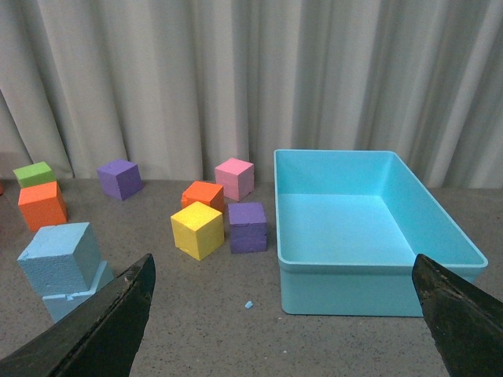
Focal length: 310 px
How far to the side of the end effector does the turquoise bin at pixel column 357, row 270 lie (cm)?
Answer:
Just about 11 cm to the right.
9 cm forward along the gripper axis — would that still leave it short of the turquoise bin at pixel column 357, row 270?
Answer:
Yes.
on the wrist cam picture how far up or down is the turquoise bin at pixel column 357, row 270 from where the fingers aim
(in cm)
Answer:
Looks like 18 cm down.
